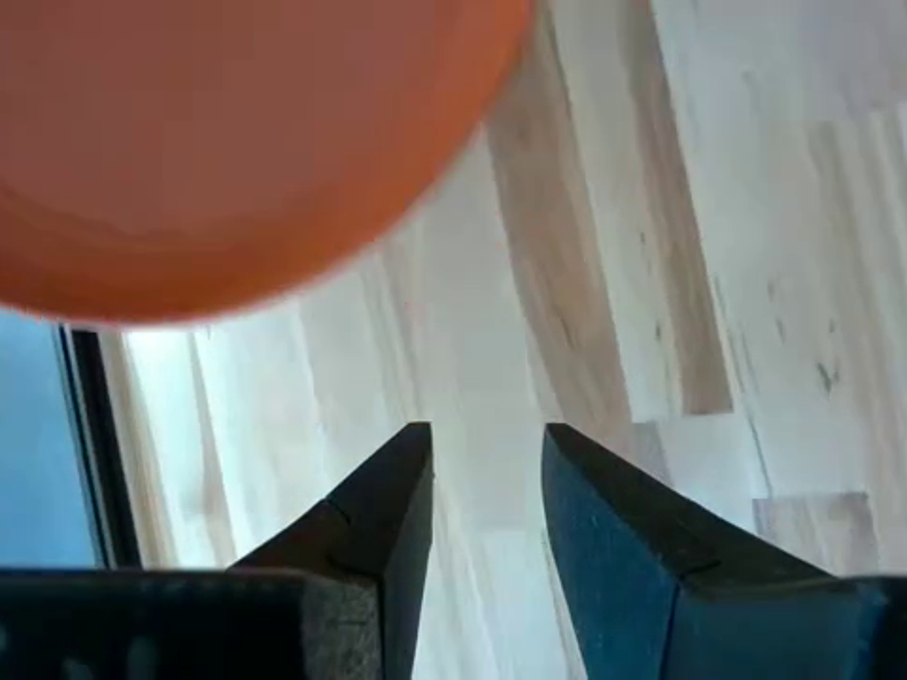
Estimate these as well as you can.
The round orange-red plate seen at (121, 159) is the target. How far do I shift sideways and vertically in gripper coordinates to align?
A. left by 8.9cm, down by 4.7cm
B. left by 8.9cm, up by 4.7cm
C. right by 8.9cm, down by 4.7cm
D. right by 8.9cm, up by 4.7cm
B
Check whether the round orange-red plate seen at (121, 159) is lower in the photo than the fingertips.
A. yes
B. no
B
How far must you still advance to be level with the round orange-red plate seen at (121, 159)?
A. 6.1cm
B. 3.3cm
A
